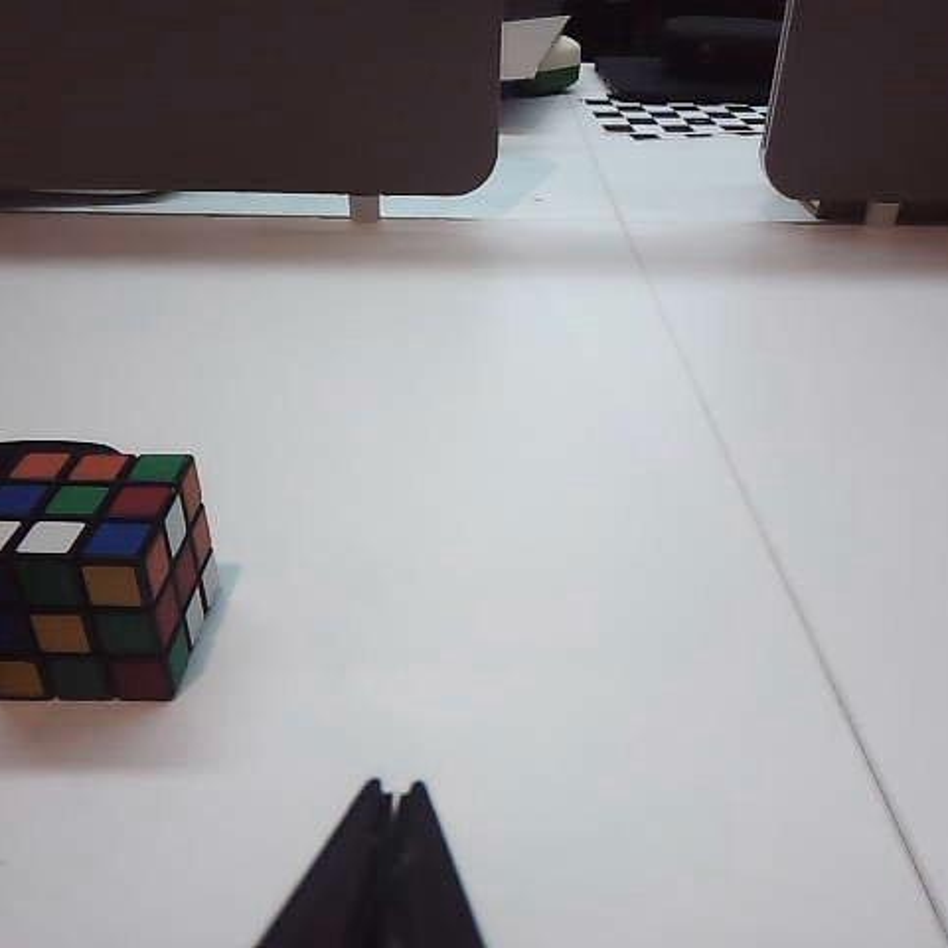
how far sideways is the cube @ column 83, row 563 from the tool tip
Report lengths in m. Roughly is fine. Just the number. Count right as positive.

-0.11

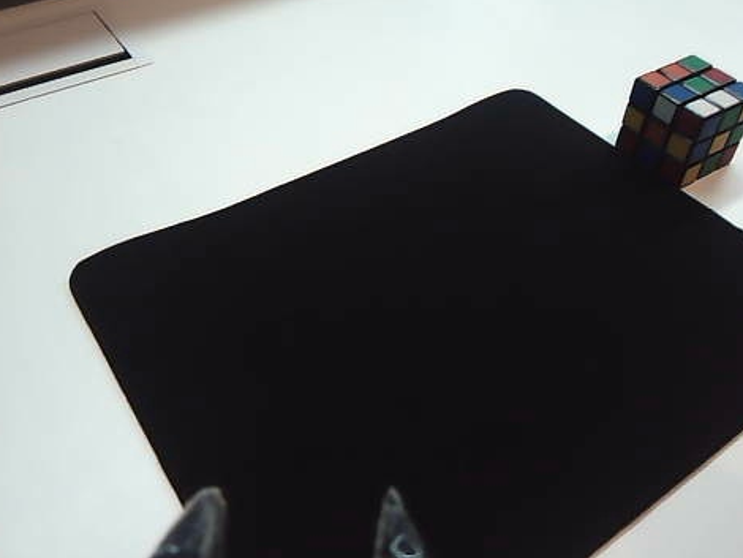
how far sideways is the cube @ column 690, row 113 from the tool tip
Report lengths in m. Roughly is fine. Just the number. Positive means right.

+0.21

